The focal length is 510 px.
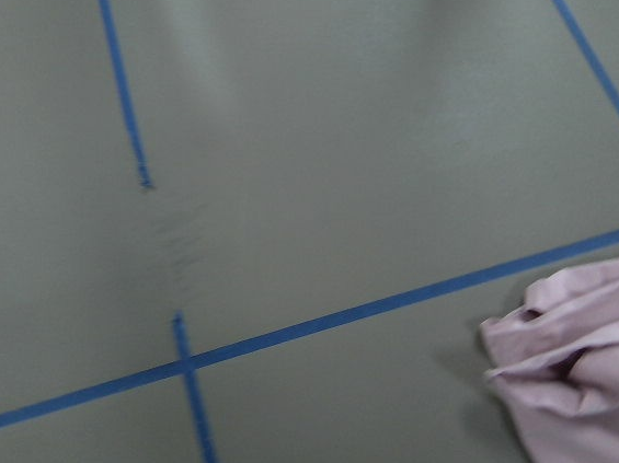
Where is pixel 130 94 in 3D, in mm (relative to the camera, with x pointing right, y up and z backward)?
(-159, 122, -448)

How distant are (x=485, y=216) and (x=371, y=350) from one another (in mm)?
138

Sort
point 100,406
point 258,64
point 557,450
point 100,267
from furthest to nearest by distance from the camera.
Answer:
point 258,64 > point 100,267 > point 100,406 > point 557,450

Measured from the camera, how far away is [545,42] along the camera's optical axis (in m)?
0.445

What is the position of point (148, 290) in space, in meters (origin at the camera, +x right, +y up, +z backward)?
(-0.127, -0.047, -0.398)

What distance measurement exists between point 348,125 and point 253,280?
15.3cm

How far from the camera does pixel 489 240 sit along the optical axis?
1.302 ft

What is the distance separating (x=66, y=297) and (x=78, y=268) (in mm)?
24

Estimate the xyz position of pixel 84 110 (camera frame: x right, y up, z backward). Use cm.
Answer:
(-20.0, 10.8, -44.6)

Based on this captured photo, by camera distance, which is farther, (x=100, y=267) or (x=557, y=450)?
(x=100, y=267)

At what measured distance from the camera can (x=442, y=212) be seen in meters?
0.405

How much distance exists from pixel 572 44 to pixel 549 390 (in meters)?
0.291

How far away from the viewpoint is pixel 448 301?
15.17 inches

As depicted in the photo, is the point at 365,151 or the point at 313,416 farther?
the point at 365,151

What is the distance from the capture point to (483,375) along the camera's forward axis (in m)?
0.370

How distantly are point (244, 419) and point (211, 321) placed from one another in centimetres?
7.6

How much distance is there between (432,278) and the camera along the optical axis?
1.281ft

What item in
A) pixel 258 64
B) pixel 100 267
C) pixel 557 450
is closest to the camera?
pixel 557 450

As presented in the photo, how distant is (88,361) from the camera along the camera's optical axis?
38.5 cm

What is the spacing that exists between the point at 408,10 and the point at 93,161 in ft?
1.013

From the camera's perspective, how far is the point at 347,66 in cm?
44.5

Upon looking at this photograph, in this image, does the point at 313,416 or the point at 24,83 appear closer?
the point at 313,416

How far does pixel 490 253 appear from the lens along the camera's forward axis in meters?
0.394
